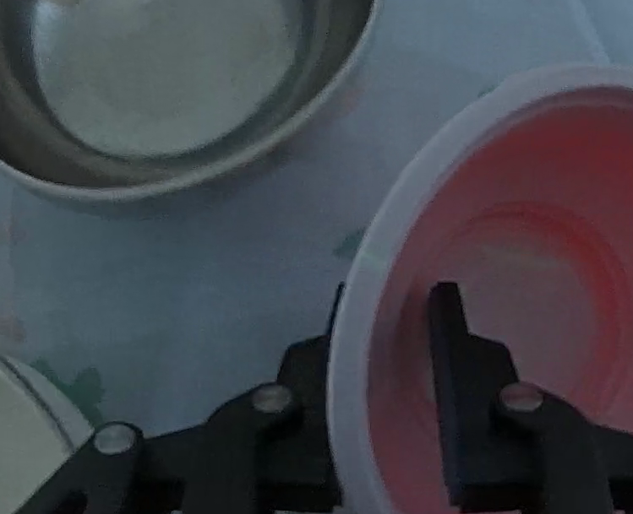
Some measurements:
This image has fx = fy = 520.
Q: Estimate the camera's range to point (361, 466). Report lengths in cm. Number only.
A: 7.4
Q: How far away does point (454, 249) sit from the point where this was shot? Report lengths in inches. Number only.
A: 5.1
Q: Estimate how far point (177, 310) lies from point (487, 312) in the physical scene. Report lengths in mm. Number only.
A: 91
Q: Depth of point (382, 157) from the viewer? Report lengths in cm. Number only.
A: 16.8
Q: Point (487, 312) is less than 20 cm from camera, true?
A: yes
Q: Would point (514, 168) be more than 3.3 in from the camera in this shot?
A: yes
